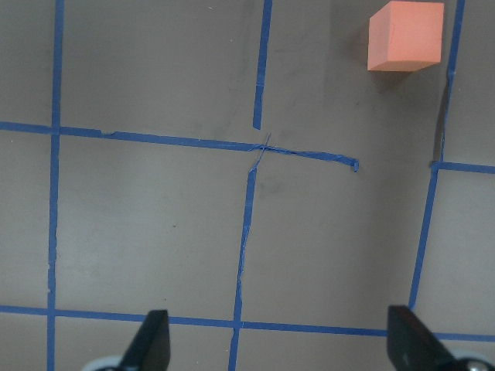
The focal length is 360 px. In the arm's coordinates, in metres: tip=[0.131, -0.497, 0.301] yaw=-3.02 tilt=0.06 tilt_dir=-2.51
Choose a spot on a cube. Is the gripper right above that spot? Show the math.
Cube: pixel (406, 28)
Spot straight below the gripper: (247, 210)
Offset right in the image: about 0.173 m
Offset up in the image: about 0.202 m
Image right, in the arm's axes = (cos(yaw), sin(yaw)) = (cos(-3.02), sin(-3.02)) = (-0.993, -0.121)
Image up, in the arm's axes = (-sin(yaw), cos(yaw)) = (0.121, -0.993)
Move = offset right * image right + offset up * image up = 0.173 * (-0.993, -0.121) + 0.202 * (0.121, -0.993) = (-0.147, -0.222) m
Target = tip + move = (0.131, -0.497) + (-0.147, -0.222) = (-0.016, -0.719) m
Length of the move = sqrt((-0.147)^2 + (-0.222)^2) = 0.266 m
Lined up (within 0.02 m)? 0.266 >= 0.02, so no
